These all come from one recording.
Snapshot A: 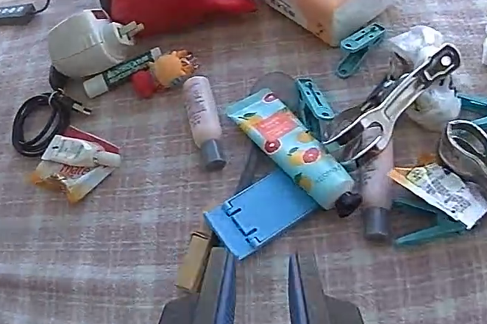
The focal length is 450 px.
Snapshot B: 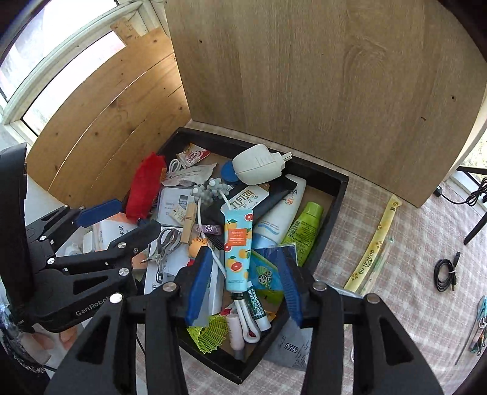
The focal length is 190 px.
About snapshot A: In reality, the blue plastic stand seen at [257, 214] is 3.7 centimetres wide.
